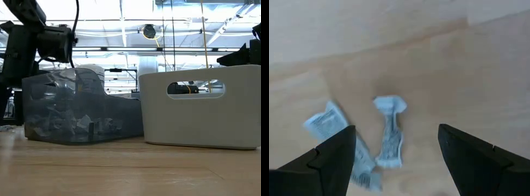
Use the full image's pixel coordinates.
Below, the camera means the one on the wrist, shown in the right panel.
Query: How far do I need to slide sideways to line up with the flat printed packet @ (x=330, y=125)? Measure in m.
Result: Measured left/right from the fingertips, the flat printed packet @ (x=330, y=125) sits 0.047 meters to the left.
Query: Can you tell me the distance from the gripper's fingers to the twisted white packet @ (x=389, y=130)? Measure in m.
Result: The twisted white packet @ (x=389, y=130) lies roughly 0.016 meters from the fingertips.
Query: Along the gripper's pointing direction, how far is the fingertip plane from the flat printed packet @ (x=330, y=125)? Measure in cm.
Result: For the fingertips to be even with the flat printed packet @ (x=330, y=125), the arm must advance 2.0 centimeters.
